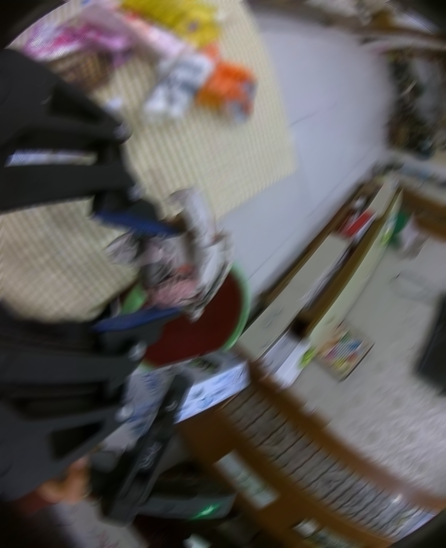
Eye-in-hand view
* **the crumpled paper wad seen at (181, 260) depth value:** 11.1 centimeters
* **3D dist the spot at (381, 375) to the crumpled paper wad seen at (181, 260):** 145.4 centimeters
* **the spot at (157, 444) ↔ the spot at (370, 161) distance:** 249.5 centimeters
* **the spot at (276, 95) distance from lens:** 27.3 centimeters
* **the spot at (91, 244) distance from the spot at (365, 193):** 193.0 centimeters
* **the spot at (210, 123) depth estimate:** 24.2 centimeters
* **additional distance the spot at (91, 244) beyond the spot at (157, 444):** 10.9 centimeters
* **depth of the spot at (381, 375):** 96.5 centimeters
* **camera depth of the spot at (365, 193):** 145.9 centimeters
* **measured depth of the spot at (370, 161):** 161.7 centimeters
